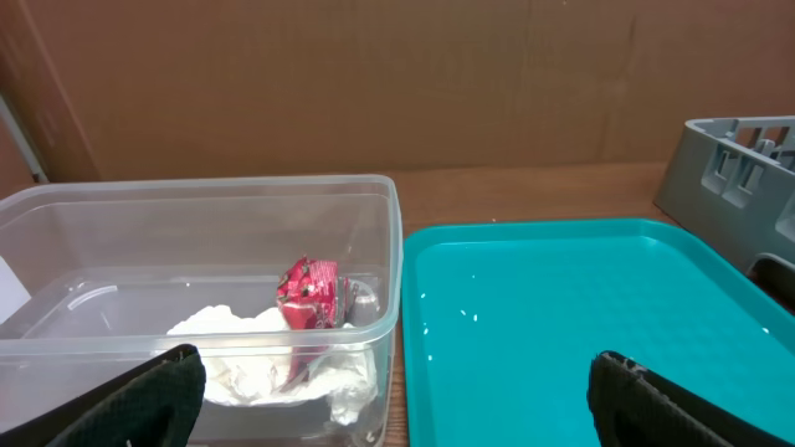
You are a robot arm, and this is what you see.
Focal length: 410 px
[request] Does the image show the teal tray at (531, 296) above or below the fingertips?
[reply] The teal tray at (531, 296) appears above the fingertips in the image.
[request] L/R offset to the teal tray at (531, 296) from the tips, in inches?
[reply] The lateral move that lines the hand up with the teal tray at (531, 296) is 4.6 inches right.
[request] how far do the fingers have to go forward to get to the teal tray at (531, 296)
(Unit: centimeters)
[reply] Moving straight along its axis, the tool tip reaches the level of the teal tray at (531, 296) after 22.3 centimeters.
